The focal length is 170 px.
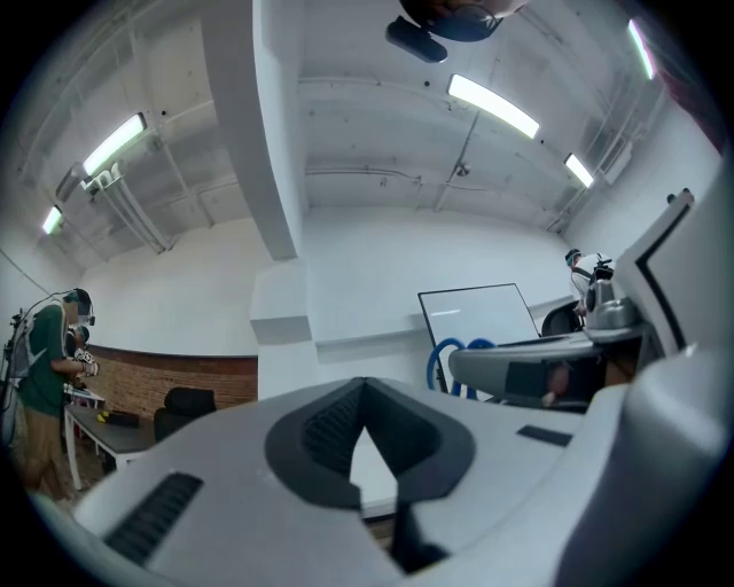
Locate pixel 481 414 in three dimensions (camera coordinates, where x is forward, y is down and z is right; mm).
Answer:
(56, 51, 48)

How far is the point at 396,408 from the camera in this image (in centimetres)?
7.6

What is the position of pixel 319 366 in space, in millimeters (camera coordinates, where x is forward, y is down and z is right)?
(1246, 566, -366)

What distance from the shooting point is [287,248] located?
1230mm

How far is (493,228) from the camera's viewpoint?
7.564 feet

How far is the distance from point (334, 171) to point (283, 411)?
6.990ft

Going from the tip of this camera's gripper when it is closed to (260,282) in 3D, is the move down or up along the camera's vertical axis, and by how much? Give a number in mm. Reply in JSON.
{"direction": "up", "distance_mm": 132}

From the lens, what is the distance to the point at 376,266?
159.9 centimetres

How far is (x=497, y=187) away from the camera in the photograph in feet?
6.85

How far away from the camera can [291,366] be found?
3.481 feet

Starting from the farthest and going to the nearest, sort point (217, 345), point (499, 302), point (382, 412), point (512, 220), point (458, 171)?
point (512, 220) → point (458, 171) → point (499, 302) → point (217, 345) → point (382, 412)

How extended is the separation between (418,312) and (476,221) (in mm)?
2007

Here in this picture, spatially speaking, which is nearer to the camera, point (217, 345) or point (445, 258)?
point (217, 345)

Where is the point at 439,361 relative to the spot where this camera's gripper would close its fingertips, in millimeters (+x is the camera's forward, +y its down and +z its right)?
(945, 405, 477)

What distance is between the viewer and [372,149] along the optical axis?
5.412 ft

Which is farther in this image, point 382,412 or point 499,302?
point 499,302

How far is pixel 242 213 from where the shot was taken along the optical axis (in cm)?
178.8

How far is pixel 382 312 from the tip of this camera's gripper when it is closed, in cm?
126.5

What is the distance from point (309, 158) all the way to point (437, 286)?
1981 mm

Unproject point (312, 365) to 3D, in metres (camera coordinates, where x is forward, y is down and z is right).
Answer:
(1.081, 0.486, -0.365)

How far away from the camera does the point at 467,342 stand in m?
1.15

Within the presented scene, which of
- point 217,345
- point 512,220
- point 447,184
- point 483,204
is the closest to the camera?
point 217,345

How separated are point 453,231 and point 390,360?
1826mm

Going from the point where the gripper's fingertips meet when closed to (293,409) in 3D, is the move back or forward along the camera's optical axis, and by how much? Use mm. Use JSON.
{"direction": "back", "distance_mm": 44}

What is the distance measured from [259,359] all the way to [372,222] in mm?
1750

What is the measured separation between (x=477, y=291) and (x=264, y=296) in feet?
5.72
